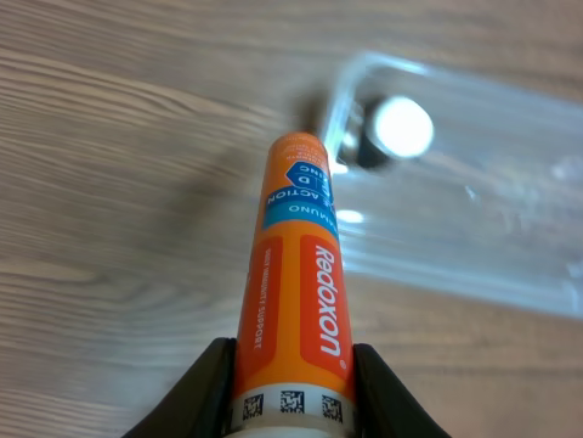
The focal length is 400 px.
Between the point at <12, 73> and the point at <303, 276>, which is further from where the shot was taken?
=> the point at <12, 73>
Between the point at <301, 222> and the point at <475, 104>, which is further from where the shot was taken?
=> the point at <475, 104>
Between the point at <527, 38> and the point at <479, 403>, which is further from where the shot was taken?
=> the point at <479, 403>
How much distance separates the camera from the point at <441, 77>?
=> roughly 333 millimetres
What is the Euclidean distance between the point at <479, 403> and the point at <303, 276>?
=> roughly 384 millimetres
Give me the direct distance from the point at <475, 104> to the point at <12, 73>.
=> roughly 374 millimetres
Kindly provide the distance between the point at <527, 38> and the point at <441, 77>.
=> roughly 83 millimetres
